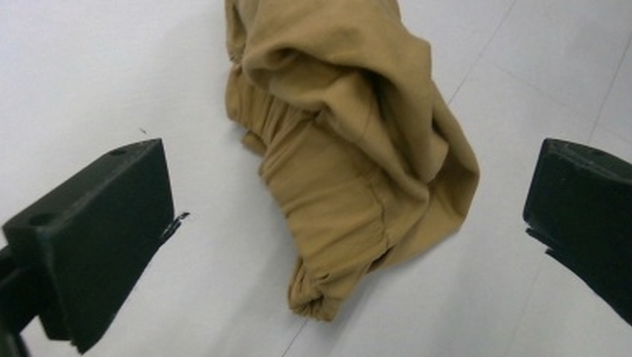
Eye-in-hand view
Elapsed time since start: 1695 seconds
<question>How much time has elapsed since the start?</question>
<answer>1695 seconds have elapsed since the start.</answer>
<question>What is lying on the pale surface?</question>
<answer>A crumpled tan cloth is lying on the pale surface.</answer>
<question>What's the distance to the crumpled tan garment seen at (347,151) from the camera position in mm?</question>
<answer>140 mm</answer>
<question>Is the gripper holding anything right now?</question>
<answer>No, the gripper's jaws are open and not holding anything.</answer>
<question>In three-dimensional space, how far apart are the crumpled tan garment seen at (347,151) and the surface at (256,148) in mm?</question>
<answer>79 mm</answer>
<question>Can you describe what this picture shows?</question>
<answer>The picture shows a bunched-up tan cloth with gathered edges on a whitish surface, with two dark gripper jaws at the left and right sides.</answer>
